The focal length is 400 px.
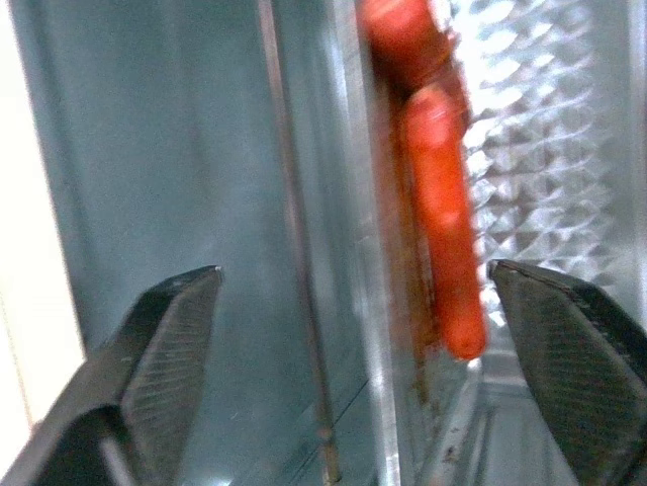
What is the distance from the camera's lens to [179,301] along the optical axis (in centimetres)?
7.5

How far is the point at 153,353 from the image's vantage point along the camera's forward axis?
2.54 inches

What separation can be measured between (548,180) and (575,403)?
0.602 ft

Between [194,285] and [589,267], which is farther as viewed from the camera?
[589,267]

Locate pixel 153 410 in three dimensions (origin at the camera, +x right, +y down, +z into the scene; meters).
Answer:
(-0.027, 0.027, 0.064)

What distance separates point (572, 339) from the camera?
0.07 metres

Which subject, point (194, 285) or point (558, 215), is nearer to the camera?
point (194, 285)

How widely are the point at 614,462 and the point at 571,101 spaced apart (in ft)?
0.67

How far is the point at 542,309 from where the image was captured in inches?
3.13

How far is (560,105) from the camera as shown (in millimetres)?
212

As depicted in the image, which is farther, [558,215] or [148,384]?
[558,215]

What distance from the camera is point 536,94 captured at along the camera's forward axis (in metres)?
0.22

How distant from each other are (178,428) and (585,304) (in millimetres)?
77

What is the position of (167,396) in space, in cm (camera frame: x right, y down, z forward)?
(-2.6, 2.6, 6.8)

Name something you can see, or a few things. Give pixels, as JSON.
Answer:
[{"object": "sausage", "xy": [445, 224]}]

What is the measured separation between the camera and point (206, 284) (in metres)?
0.09

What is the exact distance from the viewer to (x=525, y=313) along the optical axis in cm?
8.6
